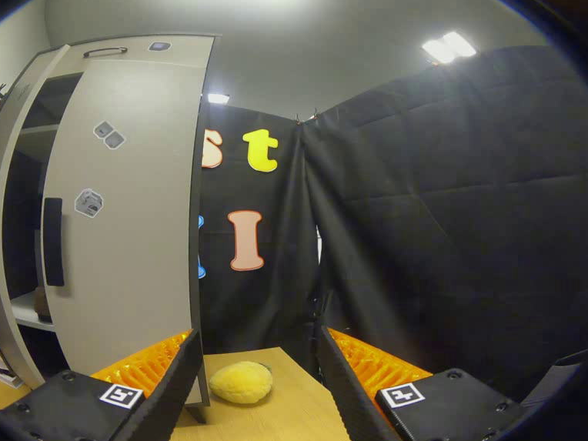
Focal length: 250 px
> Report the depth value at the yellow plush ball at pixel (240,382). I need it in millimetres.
549 mm
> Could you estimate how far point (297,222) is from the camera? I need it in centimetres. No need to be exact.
125 cm
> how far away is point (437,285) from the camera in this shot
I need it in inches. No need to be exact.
27 in
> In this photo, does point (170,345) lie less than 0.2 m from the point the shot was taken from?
Yep
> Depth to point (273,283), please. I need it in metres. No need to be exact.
1.21 m
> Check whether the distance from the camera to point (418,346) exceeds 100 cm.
Nope
